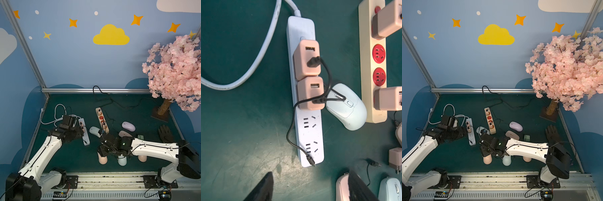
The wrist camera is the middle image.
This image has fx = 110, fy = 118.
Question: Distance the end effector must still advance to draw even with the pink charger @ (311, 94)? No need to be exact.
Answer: Roughly 7cm.

